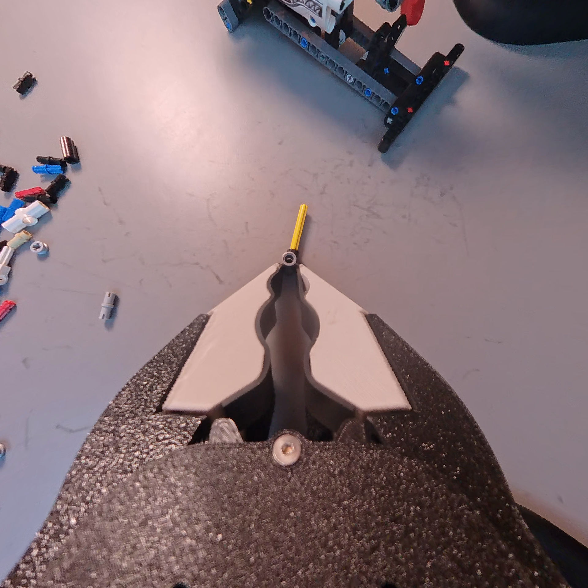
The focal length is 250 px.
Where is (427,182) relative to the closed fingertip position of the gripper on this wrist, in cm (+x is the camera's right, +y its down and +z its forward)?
(9.1, -6.2, 1.6)

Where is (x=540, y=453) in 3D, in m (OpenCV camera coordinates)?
(0.134, 0.087, 0.135)

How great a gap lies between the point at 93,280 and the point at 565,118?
34.3cm

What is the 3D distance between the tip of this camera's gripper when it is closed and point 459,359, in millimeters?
111

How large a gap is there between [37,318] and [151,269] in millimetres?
70

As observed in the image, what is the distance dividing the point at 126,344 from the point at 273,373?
0.09 meters

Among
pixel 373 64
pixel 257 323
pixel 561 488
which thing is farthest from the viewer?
pixel 373 64

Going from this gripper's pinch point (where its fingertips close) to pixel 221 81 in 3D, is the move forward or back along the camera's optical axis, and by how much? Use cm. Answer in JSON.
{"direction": "forward", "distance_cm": 3.0}

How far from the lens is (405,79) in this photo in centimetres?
17.7

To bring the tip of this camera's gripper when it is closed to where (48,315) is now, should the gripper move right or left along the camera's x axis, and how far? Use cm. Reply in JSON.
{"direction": "left", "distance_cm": 14.6}

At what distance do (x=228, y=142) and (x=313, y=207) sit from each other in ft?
0.25

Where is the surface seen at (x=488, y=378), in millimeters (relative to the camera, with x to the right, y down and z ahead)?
(113, 49, 143)

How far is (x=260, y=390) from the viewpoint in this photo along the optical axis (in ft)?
0.23

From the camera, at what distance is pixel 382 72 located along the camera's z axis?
176 millimetres

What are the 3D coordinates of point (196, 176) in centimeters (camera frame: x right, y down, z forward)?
(-6.6, -8.0, 16.7)

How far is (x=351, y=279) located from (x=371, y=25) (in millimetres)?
209

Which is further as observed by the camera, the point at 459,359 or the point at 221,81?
the point at 221,81

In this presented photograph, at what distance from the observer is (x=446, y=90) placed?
0.18 m

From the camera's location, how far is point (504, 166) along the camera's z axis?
17.1 centimetres

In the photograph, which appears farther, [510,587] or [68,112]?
[68,112]

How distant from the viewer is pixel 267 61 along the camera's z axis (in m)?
0.19

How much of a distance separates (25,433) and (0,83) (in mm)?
241

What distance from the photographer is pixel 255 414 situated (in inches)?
2.82

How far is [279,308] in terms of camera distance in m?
0.15

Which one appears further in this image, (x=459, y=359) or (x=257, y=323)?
(x=459, y=359)

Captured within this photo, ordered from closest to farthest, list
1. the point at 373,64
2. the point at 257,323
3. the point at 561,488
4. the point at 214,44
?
1. the point at 257,323
2. the point at 561,488
3. the point at 373,64
4. the point at 214,44

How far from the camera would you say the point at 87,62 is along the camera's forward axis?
0.18m
